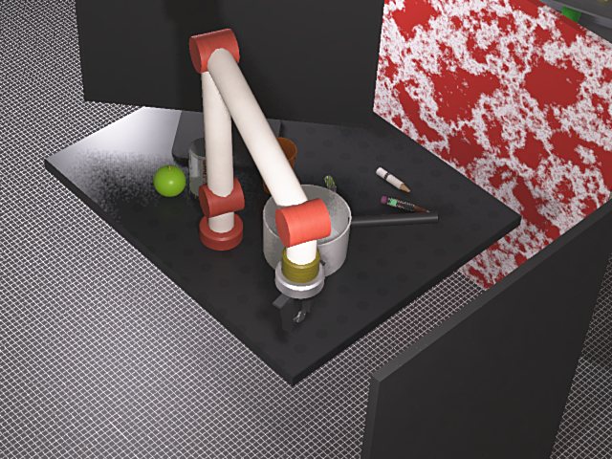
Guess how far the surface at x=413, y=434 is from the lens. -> 8.0 ft
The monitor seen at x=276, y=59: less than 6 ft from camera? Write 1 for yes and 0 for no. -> 0
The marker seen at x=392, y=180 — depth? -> 9.2 ft
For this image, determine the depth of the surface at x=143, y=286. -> 11.4 ft
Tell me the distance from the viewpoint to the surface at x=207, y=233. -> 8.6 ft
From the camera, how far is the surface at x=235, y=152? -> 9.3 ft
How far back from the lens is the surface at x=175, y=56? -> 9.0 ft
